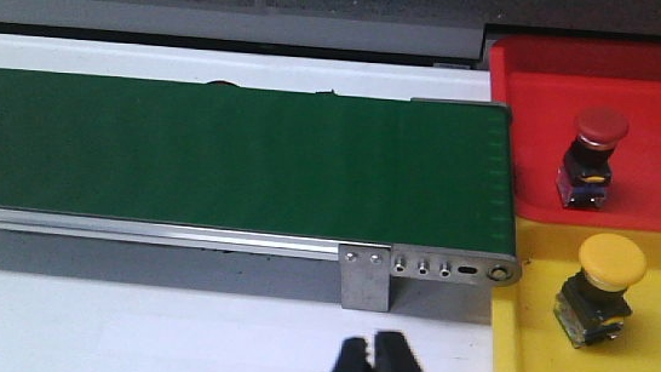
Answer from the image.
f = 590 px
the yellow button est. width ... 0.035 m
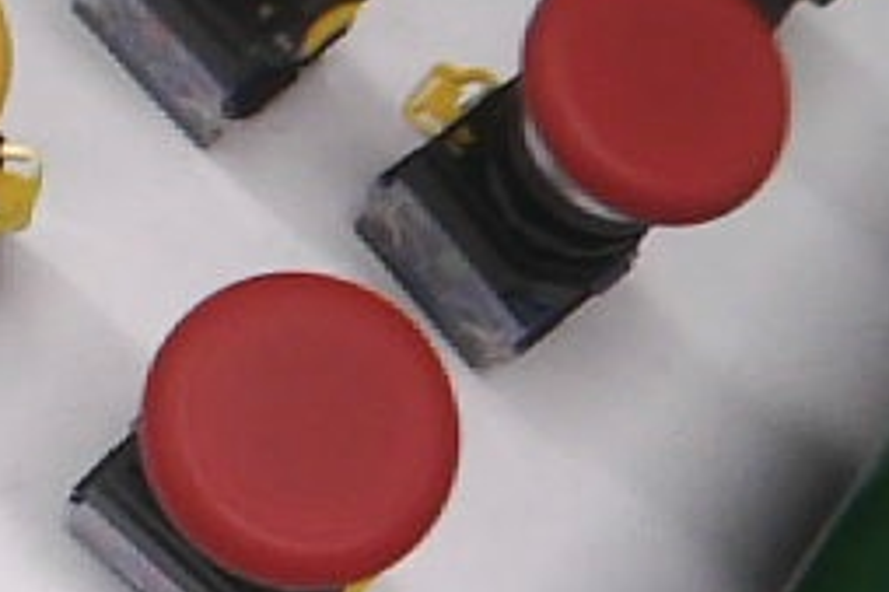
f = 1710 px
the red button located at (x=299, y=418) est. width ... 0.037 m
